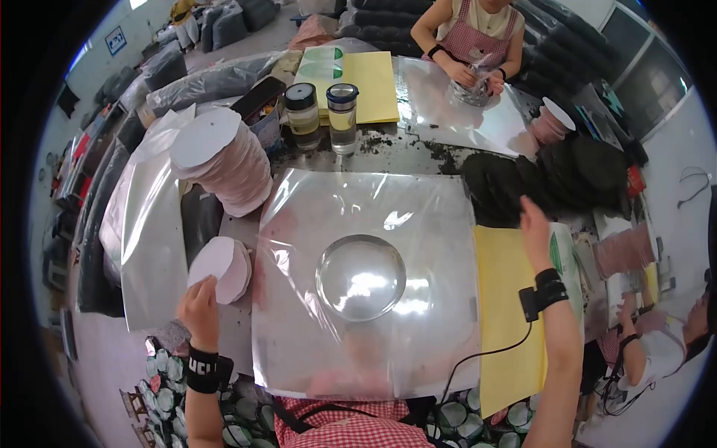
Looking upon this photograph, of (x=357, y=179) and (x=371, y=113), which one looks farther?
(x=371, y=113)

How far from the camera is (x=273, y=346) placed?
414 mm

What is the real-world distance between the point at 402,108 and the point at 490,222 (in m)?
0.45

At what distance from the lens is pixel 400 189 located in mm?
557

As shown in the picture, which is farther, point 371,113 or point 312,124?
point 371,113

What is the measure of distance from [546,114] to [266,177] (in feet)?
3.15

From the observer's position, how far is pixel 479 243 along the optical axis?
524 mm

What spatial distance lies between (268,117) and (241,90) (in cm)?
43.9

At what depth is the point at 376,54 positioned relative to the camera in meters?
0.75

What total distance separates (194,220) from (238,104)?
1.234 feet

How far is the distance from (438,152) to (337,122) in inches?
12.17

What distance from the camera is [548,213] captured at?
1.902ft

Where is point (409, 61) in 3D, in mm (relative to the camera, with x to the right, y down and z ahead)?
(134, -778, 784)

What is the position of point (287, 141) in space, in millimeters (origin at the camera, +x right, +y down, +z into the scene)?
(-264, -279, 585)

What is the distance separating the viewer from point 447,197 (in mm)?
562

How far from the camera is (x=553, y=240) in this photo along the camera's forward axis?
1.624 ft

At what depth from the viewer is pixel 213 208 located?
49.6cm

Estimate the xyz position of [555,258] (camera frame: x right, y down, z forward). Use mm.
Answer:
(478, 56, 482)

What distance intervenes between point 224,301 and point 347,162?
0.46m

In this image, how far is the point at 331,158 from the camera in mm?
580
